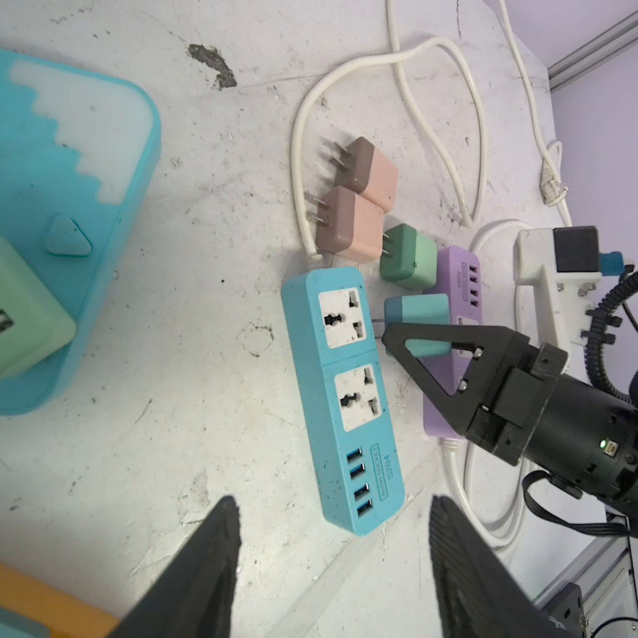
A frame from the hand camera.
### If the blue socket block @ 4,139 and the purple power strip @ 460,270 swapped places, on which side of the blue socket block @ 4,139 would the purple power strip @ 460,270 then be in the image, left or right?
left

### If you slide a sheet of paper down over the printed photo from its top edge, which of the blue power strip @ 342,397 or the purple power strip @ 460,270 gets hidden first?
the purple power strip

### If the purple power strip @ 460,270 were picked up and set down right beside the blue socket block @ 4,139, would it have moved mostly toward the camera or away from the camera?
toward the camera

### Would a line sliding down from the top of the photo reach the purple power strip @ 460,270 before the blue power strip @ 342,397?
yes

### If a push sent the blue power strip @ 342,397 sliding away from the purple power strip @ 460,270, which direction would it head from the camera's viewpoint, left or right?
left

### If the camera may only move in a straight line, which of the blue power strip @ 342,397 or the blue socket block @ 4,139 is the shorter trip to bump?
the blue socket block

